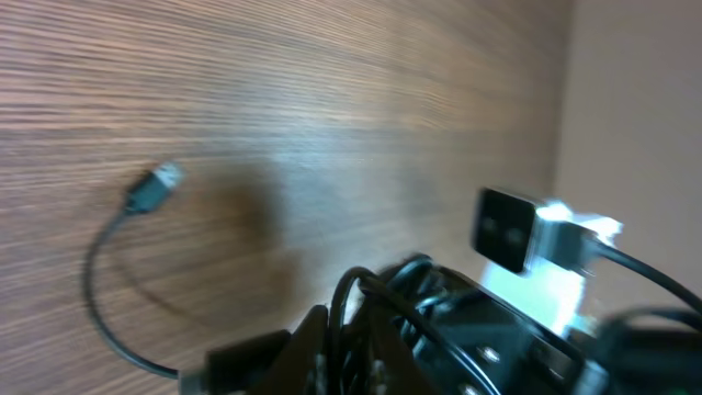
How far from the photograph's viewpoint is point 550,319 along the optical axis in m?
0.191

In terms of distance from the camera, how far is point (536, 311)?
0.635 feet

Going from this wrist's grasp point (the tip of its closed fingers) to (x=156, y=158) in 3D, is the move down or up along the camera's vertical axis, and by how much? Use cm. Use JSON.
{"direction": "up", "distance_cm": 5.4}

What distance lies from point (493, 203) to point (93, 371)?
22.3 cm

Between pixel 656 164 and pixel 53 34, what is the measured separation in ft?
2.700

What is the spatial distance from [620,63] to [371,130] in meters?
0.623

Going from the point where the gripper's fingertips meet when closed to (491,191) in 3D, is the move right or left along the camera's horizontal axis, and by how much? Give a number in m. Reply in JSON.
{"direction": "right", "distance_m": 0.079}

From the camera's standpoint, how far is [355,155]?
28.9cm

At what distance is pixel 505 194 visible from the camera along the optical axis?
0.191m

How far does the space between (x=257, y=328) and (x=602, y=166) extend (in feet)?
2.382

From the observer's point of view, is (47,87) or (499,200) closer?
(47,87)

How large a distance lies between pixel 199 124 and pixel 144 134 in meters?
0.029

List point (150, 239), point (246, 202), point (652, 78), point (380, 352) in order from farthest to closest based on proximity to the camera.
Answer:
1. point (652, 78)
2. point (246, 202)
3. point (150, 239)
4. point (380, 352)

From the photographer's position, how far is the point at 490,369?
16.7 cm

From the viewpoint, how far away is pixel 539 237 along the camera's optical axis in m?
0.179

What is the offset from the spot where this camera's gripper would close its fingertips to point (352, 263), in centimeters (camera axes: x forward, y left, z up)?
(20.8, -0.2, -2.2)

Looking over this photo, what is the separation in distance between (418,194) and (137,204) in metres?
0.256

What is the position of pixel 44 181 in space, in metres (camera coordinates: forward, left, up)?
(0.151, 0.132, 0.007)

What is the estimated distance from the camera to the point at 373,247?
0.322 metres

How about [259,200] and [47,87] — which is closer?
[47,87]

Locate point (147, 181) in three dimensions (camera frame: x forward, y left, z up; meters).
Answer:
(0.178, 0.103, 0.008)

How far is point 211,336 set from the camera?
0.711ft

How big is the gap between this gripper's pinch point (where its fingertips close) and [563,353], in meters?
0.131

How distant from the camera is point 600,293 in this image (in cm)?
71.2

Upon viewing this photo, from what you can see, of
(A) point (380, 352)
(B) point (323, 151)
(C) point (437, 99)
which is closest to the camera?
(A) point (380, 352)

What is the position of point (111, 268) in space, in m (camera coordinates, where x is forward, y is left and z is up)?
(0.173, 0.118, -0.034)
